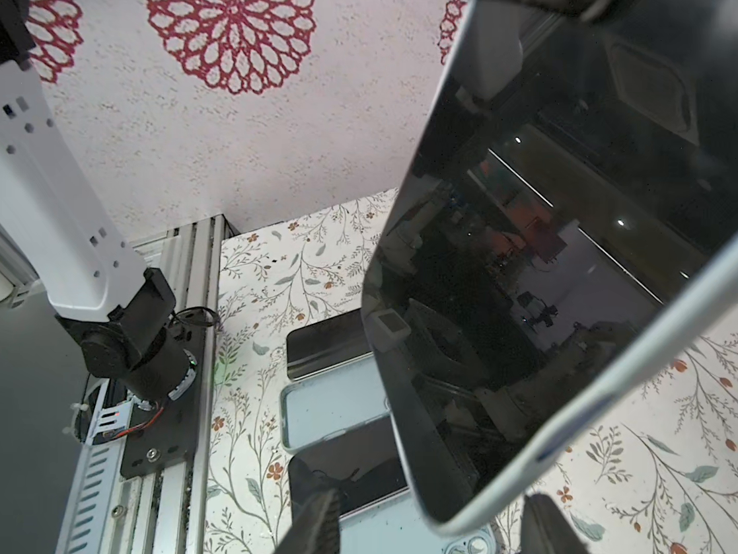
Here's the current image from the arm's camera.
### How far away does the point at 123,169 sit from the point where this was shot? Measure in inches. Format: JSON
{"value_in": 28.5}

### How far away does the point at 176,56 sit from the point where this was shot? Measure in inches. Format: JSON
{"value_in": 25.2}

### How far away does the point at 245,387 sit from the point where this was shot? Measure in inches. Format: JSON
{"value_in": 20.8}

